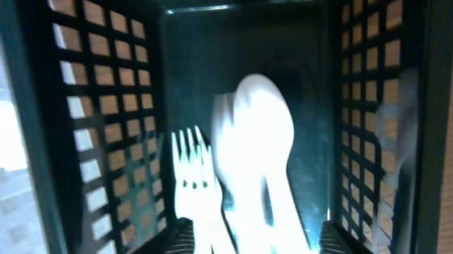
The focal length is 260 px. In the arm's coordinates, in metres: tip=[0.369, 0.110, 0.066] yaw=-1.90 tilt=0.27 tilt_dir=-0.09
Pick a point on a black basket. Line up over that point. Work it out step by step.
Black basket: pixel (162, 53)
Spot straight below the gripper: (263, 183)
Offset right in the picture ≈ -0.061 m
Offset up in the picture ≈ 0.076 m
Picture right, in the arm's axes = (cos(yaw), sin(yaw)) = (cos(-1.90), sin(-1.90)) = (-0.323, -0.946)
Picture up, in the arm's axes = (-sin(yaw), cos(yaw)) = (0.946, -0.323)
Move = offset right × picture right + offset up × picture up = -0.061 × (-0.323, -0.946) + 0.076 × (0.946, -0.323) = (0.092, 0.033) m
New position = tip + move = (0.369, 0.110) + (0.092, 0.033) = (0.461, 0.143) m
Distance to move = √(0.092² + 0.033²) = 0.098 m
Lined up to begin with (within 0.02 m)? 0.098 ≥ 0.02, so no
